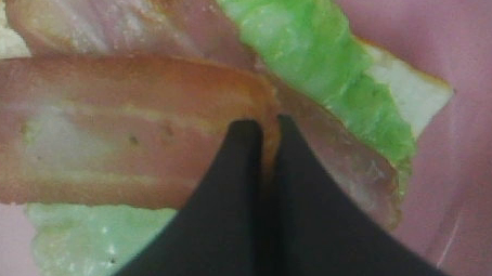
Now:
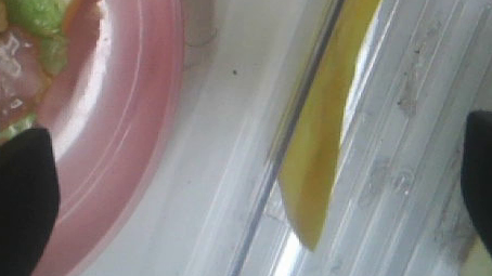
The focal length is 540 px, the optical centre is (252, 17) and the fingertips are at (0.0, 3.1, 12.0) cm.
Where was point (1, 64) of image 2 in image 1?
[359, 193]
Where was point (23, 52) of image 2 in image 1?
[381, 184]
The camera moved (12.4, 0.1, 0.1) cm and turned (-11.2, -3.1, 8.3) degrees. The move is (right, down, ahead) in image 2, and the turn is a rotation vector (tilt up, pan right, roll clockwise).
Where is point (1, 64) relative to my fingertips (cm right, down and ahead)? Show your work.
Same point in image 1: (359, 193)
Lens distortion: small
With the camera's turn undone = (359, 193) rotated by (11.2, 3.1, -8.3) degrees = (401, 65)
Shift in x = 401 - 1 = 400 px
Pixels from centre = 401 - 252 = 149 px
Depth = (focal length * move right - pixels from centre * move ahead) / shift = (540 * 12.4 - 149 * 0.1) / 400 = (6696 - 14.9) / 400 = 6681.1 / 400 = 16.7 cm
Right of the camera = (x - centre x) * depth / focal length = (1 - 252) * 16.7 / 540 = -7.8 cm
Down from the camera = (y - centre y) * depth / focal length = (64 - 17) * 16.7 / 540 = 1.5 cm
From the fingertips = (right, down, depth) - fingertips = (-7.8, 1.5, 16.7) - (0.0, 3.1, 12.0) = (-7.8, -1.6, 4.7) cm
Would closing now pinch that exact spot? no
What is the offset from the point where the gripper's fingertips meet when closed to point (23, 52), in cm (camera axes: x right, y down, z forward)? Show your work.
Same point in image 1: (381, 184)
Lens distortion: small
With the camera's turn undone = (381, 184) rotated by (11.2, 3.1, -8.3) degrees = (422, 54)
Shift in x = 422 - 23 = 399 px
Pixels from centre = 422 - 252 = 170 px
Depth = (focal length * move right - pixels from centre * move ahead) / shift = (540 * 12.4 - 170 * 0.1) / 399 = (6696 - 17) / 399 = 6679 / 399 = 16.7 cm
Right of the camera = (x - centre x) * depth / focal length = (23 - 252) * 16.7 / 540 = -7.1 cm
Down from the camera = (y - centre y) * depth / focal length = (52 - 17) * 16.7 / 540 = 1.1 cm
From the fingertips = (right, down, depth) - fingertips = (-7.1, 1.1, 16.7) - (0.0, 3.1, 12.0) = (-7.1, -2.0, 4.7) cm
Would closing now pinch that exact spot? no
